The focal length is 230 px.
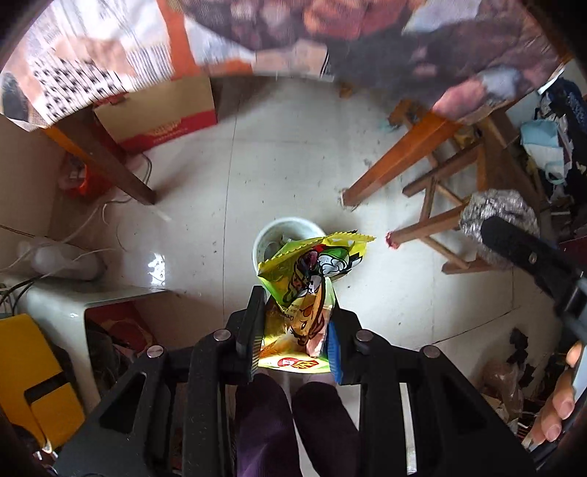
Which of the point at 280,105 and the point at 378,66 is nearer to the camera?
the point at 378,66

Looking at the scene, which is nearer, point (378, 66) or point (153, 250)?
point (378, 66)

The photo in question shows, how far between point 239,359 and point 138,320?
27.38 inches

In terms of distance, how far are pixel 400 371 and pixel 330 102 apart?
98.8cm

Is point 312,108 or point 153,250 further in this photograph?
point 312,108

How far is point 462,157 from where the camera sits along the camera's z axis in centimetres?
47.5

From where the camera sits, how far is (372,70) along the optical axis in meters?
0.176

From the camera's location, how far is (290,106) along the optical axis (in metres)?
0.794

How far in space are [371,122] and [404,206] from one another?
0.394 meters

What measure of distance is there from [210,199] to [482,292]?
50.74 inches

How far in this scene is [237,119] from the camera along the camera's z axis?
0.748 metres

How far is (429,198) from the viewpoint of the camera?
58.6cm

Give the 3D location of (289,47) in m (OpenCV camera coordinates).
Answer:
(-0.004, -0.174, 0.153)

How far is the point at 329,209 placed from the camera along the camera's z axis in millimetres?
737

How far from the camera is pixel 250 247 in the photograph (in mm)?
675

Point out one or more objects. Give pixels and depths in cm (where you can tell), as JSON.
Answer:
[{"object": "small white bin", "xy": [271, 238], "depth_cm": 56.6}, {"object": "printed cloth", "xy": [294, 33]}, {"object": "foil ball", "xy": [499, 204]}, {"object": "cardboard box", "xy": [161, 113], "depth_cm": 53.7}, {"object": "crumpled yellow snack wrapper", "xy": [312, 271], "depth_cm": 10.8}]

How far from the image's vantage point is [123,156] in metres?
0.625

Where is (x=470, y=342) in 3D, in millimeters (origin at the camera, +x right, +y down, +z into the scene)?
(861, 520, 756)
